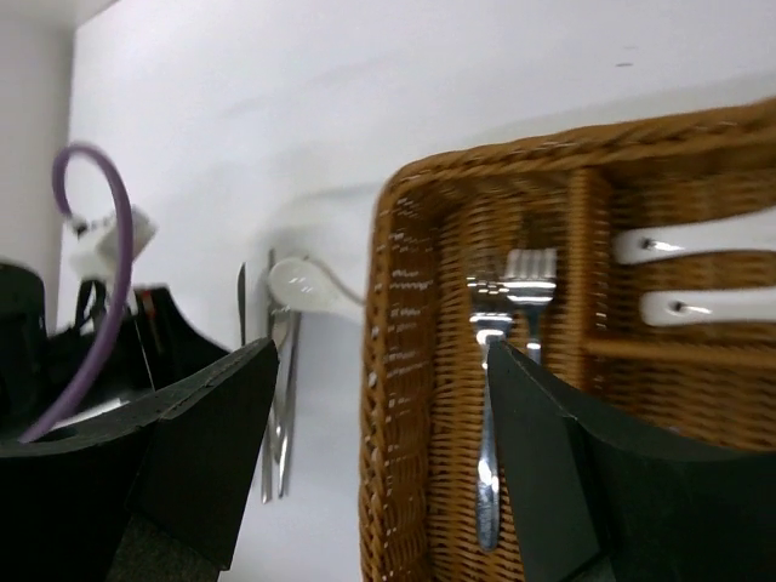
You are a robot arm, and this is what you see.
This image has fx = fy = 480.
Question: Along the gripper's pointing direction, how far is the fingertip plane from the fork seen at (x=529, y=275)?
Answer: 10.4 centimetres

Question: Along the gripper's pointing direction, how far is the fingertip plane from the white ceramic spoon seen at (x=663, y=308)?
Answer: 6.9 centimetres

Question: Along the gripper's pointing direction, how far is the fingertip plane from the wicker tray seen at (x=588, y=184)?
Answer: 10.4 centimetres

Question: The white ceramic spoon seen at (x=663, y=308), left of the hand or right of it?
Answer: right

